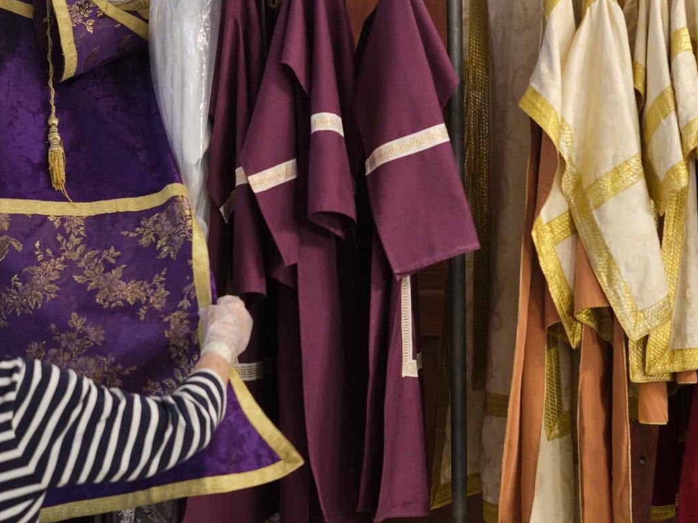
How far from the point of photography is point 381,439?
1.81 metres

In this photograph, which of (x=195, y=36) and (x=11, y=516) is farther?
(x=195, y=36)

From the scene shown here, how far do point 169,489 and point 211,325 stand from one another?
0.91 feet

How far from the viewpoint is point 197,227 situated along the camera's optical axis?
1.81 m

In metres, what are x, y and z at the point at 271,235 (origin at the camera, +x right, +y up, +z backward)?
(-0.13, 0.04, -1.78)

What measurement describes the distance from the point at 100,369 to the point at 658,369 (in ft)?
3.01

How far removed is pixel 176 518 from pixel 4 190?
0.63 m

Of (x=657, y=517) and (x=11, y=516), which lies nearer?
(x=11, y=516)

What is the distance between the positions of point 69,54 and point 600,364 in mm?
1030

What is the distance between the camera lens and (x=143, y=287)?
6.00 feet

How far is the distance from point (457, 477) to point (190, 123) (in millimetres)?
784

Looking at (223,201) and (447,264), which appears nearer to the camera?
(223,201)

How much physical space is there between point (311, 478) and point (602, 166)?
2.34ft

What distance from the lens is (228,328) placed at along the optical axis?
66.0 inches

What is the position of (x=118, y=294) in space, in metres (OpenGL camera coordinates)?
(-0.38, -0.06, -1.84)

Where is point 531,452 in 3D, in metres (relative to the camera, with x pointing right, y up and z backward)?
(0.31, -0.32, -1.83)

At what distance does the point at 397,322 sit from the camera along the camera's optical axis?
1.77m

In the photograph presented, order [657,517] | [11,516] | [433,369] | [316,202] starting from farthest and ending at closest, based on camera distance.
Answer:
1. [433,369]
2. [657,517]
3. [316,202]
4. [11,516]

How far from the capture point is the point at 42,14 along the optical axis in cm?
187

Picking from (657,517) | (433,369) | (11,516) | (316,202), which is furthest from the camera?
(433,369)

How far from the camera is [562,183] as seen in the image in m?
1.74

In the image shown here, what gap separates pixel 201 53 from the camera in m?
1.84

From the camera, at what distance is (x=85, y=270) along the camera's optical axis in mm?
1841
